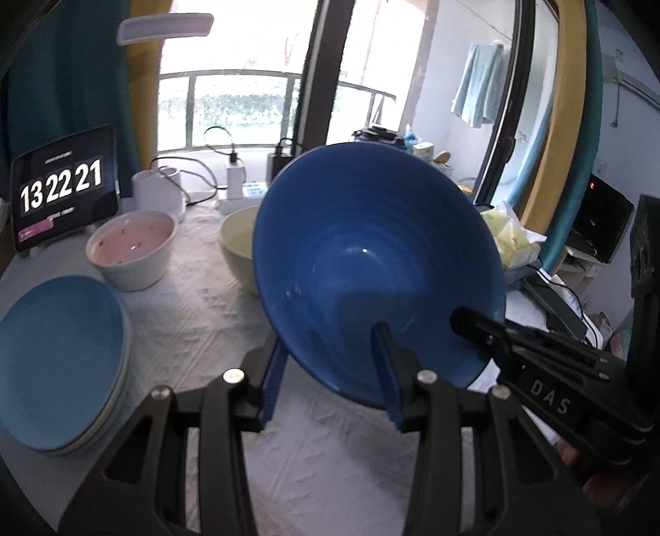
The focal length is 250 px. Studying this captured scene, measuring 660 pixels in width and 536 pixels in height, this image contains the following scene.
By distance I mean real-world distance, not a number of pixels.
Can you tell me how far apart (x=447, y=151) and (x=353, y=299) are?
2.59m

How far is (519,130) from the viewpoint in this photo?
1.25 m

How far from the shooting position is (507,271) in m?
0.34

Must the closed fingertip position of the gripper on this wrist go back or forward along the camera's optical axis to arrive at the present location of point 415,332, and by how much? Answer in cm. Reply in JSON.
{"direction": "forward", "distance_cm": 4.9}

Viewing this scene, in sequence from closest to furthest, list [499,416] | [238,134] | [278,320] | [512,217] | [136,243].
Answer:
[499,416] → [278,320] → [136,243] → [512,217] → [238,134]

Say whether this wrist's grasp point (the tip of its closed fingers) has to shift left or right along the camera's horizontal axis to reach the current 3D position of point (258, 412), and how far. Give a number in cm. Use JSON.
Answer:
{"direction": "left", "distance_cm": 2.2}

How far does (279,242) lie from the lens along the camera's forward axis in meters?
0.14

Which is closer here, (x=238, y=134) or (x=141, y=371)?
(x=141, y=371)

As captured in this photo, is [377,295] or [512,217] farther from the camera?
[512,217]

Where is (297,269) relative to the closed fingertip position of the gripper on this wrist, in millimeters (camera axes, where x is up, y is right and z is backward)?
(33, -20, -32)

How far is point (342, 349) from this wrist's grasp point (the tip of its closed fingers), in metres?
0.04

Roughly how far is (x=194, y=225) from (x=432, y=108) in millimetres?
2370

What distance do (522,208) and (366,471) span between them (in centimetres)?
114.0

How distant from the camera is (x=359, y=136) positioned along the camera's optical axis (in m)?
0.34

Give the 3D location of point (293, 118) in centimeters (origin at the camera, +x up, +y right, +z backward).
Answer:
(115.2, -27.9, -172.1)

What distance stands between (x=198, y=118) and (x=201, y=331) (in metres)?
1.90

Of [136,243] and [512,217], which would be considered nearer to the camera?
[136,243]

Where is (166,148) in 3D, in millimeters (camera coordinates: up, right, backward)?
(894, -1238, -1478)

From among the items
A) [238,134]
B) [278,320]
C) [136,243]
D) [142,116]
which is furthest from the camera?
[238,134]

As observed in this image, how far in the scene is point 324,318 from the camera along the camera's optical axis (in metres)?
0.17

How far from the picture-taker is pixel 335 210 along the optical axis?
0.596 feet

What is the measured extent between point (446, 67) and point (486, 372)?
2538mm

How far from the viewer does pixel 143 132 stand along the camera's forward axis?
1.008 ft

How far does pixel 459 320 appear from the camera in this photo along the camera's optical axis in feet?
0.47

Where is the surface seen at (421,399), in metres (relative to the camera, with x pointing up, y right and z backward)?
(-0.044, 0.031, -0.071)

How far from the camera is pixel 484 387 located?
200mm

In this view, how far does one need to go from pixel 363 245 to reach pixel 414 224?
1.82 inches
